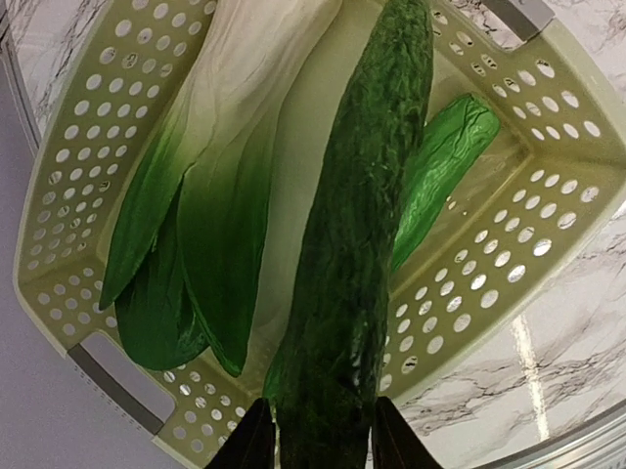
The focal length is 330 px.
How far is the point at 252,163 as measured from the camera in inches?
5.79

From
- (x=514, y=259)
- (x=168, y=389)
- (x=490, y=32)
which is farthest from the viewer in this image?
(x=168, y=389)

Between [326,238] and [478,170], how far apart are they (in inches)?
5.10

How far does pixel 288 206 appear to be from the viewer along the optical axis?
0.636 ft

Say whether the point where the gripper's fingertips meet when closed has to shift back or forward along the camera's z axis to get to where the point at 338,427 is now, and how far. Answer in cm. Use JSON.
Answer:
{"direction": "back", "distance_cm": 1.9}

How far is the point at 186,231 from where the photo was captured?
0.435 ft

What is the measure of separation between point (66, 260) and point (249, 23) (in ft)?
0.692

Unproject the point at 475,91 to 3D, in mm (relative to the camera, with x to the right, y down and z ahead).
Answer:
(85, -81, 153)

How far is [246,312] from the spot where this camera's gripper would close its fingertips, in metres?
0.081

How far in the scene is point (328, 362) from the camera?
2.95 inches

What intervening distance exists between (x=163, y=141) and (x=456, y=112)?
139 millimetres

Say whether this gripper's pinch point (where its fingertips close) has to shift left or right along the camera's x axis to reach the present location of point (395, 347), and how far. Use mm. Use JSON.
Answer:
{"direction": "right", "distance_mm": 37}

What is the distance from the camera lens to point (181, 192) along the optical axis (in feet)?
0.426

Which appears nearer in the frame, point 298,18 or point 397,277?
point 298,18

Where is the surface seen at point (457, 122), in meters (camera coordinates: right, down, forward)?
(0.066, -0.056, 0.141)

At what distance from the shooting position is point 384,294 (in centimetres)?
7.9

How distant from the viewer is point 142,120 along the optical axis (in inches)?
6.97

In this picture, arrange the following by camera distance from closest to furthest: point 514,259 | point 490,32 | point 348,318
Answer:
point 348,318 → point 514,259 → point 490,32

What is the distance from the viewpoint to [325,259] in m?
0.078

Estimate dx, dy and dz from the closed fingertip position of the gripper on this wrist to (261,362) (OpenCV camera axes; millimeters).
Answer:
(-44, 38, 141)

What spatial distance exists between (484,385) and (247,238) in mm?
199

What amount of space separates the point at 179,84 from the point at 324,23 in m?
0.102

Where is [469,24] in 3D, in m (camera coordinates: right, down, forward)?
(0.062, -0.089, 0.107)

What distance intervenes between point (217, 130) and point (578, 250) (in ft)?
0.499

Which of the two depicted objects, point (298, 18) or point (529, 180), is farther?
point (529, 180)

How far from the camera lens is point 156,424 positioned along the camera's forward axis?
0.176m

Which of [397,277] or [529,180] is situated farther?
[397,277]
